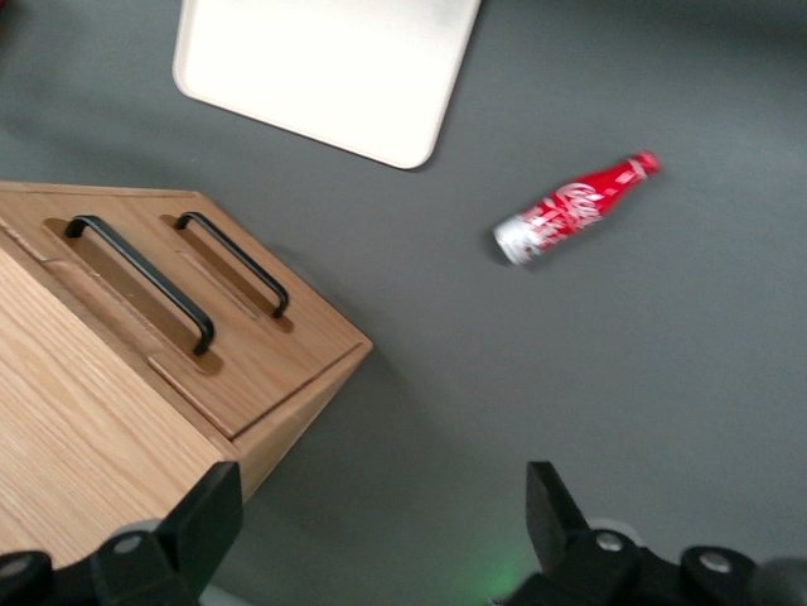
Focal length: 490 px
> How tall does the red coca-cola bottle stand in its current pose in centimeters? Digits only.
3.4
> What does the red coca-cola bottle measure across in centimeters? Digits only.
5.2
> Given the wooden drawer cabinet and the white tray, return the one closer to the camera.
wooden drawer cabinet
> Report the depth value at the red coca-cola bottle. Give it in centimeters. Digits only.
54.0
